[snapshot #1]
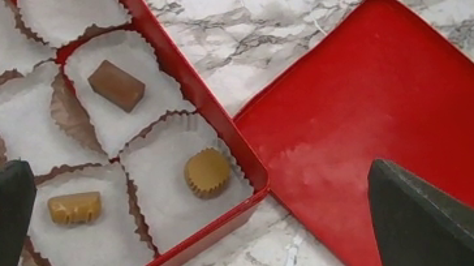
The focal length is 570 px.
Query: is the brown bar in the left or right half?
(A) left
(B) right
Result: (A)
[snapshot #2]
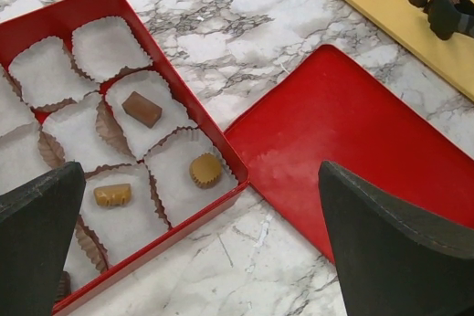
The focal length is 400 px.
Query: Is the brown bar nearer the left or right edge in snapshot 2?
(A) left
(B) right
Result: (A)
